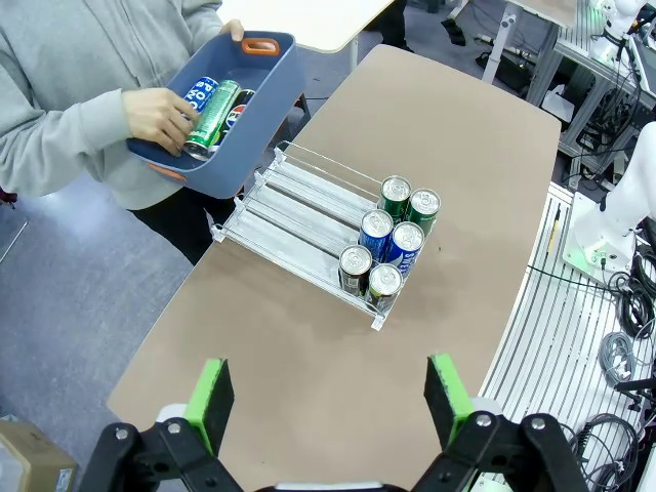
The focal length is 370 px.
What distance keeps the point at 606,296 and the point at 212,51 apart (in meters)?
1.110

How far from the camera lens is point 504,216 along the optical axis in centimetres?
74.6

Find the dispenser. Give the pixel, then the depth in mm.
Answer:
[298, 203], 761 mm

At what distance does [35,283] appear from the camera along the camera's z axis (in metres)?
1.645

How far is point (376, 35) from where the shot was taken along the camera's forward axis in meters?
2.394

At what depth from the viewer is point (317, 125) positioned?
2.828 feet

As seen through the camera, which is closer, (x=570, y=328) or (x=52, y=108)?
(x=52, y=108)

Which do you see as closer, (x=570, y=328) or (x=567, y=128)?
(x=570, y=328)

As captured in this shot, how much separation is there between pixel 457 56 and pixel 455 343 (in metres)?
2.370

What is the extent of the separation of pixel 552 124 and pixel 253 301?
911 millimetres

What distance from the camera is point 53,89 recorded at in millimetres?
447

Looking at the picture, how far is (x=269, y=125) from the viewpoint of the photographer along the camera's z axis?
23.35 inches

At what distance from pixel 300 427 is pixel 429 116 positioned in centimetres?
76.6

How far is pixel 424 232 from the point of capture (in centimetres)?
65.8

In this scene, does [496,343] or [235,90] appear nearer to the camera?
[235,90]

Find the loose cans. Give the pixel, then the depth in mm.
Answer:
[213,106], 563 mm

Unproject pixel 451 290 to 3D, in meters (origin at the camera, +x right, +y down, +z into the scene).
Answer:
(0.235, 0.081, 0.682)

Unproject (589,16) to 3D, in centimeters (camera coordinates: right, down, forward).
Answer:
(154.2, -136.9, 146.1)

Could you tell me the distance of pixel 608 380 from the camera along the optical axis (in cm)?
69.8
